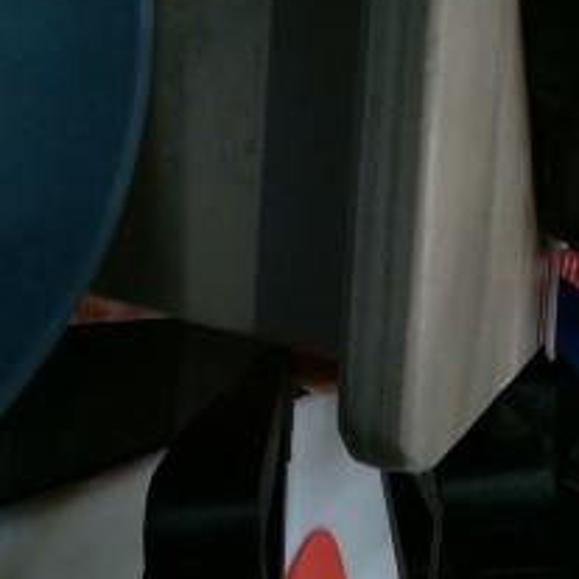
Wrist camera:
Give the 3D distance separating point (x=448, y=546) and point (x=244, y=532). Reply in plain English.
The real-world distance between point (x=448, y=546) and point (x=244, y=532) is approximately 3 centimeters.

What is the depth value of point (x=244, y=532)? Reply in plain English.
In this image, the depth of point (x=244, y=532) is roughly 7 centimeters.

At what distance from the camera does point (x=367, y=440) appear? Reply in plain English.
As far as I can tell, point (x=367, y=440) is 6 centimeters from the camera.

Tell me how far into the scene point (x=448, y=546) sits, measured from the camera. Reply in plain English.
The camera sees point (x=448, y=546) at a depth of 7 centimeters.

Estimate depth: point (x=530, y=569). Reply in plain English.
Relative to the camera, point (x=530, y=569) sits at a depth of 7 centimeters.

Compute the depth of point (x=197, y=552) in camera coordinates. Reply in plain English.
As far as I can tell, point (x=197, y=552) is 7 centimeters from the camera.

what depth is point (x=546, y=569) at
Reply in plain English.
Measured from the camera, point (x=546, y=569) is 7 centimeters away.

